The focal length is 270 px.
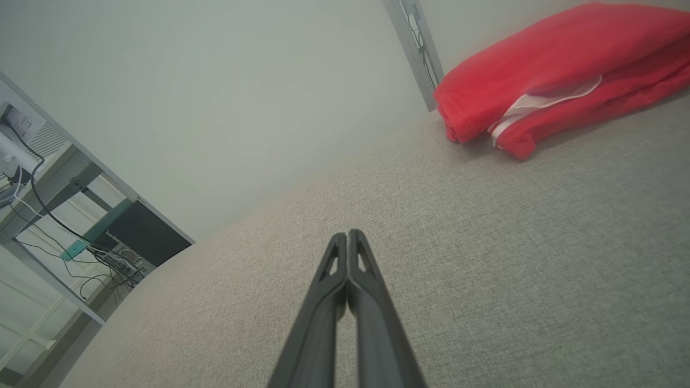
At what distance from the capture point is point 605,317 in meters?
0.144

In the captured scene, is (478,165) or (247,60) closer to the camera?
(478,165)

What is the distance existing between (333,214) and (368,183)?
0.066 metres

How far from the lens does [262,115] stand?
0.748 metres

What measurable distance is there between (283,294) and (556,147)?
0.306 metres

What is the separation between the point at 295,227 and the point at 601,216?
33.1 cm

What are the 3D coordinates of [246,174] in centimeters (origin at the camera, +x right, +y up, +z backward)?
(-31.7, 13.4, -84.9)

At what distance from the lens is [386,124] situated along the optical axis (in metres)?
0.751

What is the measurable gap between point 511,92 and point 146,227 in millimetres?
1760

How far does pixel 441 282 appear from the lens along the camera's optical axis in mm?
207

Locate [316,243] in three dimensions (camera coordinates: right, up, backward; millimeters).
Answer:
(-36, -33, -332)

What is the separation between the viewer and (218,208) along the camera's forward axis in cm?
92.1

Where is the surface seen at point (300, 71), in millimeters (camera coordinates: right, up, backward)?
(-116, 377, -685)

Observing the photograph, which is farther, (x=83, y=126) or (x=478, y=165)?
(x=83, y=126)

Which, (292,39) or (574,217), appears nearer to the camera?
(574,217)

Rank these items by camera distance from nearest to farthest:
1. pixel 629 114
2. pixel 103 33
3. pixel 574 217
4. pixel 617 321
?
pixel 617 321 → pixel 574 217 → pixel 629 114 → pixel 103 33

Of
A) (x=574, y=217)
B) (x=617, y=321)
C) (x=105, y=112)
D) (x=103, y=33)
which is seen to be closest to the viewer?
(x=617, y=321)

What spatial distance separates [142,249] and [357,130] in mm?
1367

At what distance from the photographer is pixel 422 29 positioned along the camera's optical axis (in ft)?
2.072

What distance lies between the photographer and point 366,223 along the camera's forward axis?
0.981 ft

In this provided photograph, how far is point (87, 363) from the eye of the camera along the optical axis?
19.04 inches

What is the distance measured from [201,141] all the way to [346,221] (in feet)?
2.223

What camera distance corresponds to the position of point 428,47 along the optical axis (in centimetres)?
65.0
